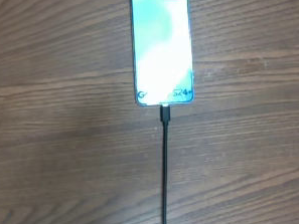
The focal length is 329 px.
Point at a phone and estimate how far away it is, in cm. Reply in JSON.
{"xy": [163, 44], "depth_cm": 42.6}
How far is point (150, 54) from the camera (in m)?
0.426
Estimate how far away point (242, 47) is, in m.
0.437
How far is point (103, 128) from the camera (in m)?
0.432
